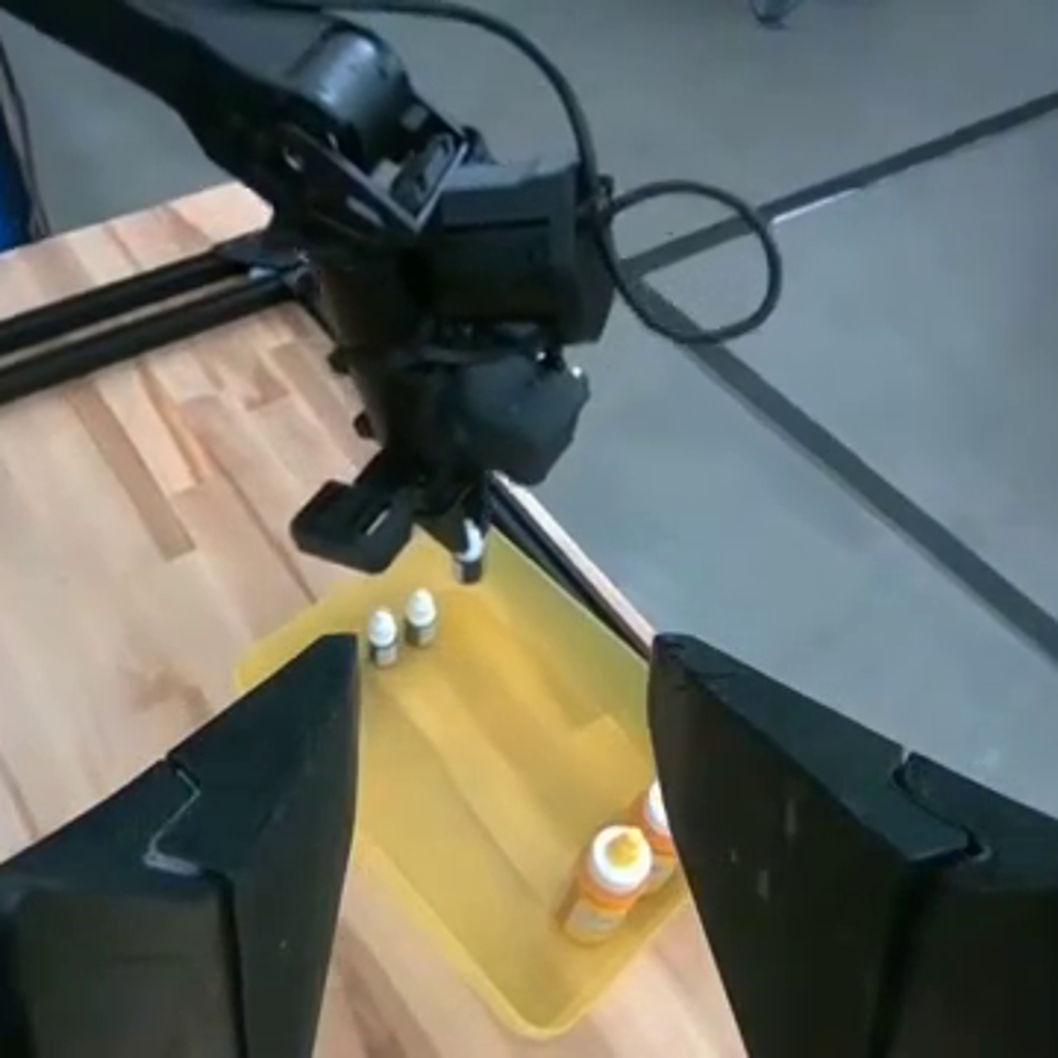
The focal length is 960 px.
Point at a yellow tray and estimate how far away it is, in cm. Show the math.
Pixel: (506, 759)
Edges: (372, 874), (621, 641)
Size in pixels = √((621 − 372)² + (874 − 641)²) = 341 px
True size ≈ 20.4 cm
Depth = focal length × true size ÷ size in pixels = 960 × 20.4 ÷ 341 = 57.4 cm
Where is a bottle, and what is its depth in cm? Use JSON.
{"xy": [609, 877], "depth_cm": 44.0}
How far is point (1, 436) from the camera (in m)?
0.716
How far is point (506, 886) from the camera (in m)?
0.527
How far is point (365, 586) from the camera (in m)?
0.586
